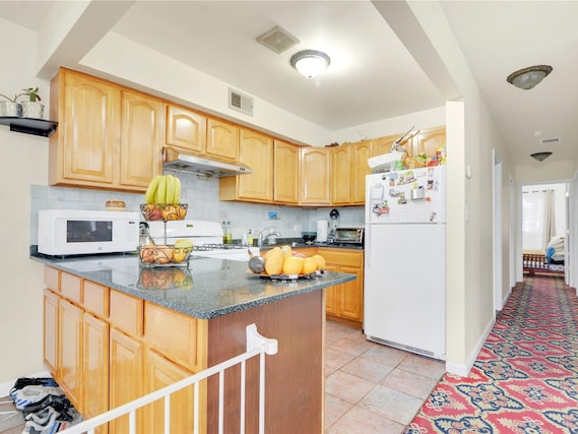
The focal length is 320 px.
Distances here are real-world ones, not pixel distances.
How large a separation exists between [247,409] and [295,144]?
128 inches

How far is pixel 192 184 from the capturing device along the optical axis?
10.5ft

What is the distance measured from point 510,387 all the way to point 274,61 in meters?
2.94

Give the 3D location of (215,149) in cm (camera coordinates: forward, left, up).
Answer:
(302, 69, 63)

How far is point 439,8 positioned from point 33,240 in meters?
2.99

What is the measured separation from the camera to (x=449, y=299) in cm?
235

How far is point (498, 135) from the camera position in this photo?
12.5 feet

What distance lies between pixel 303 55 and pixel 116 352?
2252 mm

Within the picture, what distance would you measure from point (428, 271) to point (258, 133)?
2.19 meters

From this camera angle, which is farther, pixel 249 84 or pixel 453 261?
pixel 249 84

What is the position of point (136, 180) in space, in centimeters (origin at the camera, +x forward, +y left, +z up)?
(251, 118, 28)

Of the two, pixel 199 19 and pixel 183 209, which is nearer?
pixel 183 209

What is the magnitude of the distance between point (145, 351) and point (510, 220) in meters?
5.56

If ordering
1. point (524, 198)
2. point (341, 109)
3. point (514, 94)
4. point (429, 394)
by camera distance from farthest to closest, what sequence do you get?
point (524, 198) → point (341, 109) → point (514, 94) → point (429, 394)

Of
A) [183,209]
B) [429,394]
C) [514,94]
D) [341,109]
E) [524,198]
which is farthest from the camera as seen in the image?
[524,198]

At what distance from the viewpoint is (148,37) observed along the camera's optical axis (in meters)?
2.33

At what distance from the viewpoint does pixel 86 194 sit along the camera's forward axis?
2526 mm

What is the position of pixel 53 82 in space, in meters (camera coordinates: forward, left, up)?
(2.29, 1.64, 0.94)

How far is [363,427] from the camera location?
5.57ft

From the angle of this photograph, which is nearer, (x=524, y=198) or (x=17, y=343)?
(x=17, y=343)

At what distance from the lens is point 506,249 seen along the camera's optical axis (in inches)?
176

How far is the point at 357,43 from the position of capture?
2.27m

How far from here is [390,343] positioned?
2.80 m
